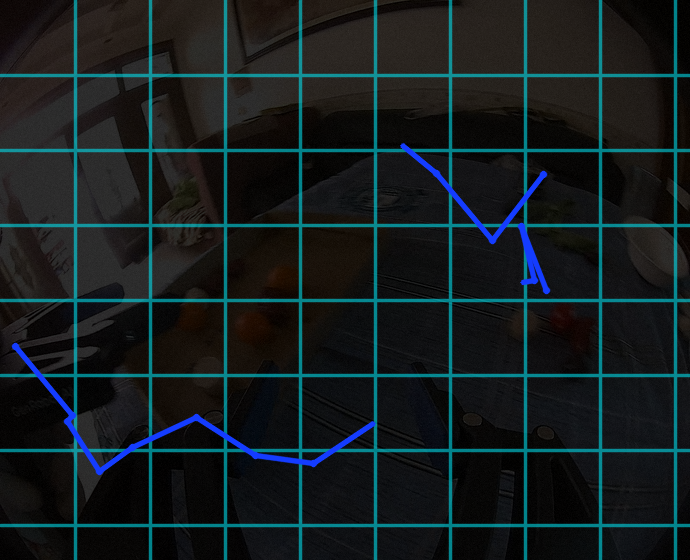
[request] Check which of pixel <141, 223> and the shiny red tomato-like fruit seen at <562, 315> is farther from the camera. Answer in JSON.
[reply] {"result": "pixel <141, 223>"}
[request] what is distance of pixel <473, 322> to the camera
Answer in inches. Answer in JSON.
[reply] {"result_in": 8.8}
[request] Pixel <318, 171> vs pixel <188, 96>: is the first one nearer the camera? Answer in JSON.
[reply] {"result": true}
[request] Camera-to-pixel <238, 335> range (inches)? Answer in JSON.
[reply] {"result_in": 8.9}
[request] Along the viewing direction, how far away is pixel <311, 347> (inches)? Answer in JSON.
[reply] {"result_in": 8.2}
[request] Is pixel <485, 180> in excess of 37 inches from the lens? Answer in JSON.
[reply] {"result": false}
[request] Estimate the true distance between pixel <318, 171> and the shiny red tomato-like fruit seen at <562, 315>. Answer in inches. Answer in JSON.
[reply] {"result_in": 64.7}
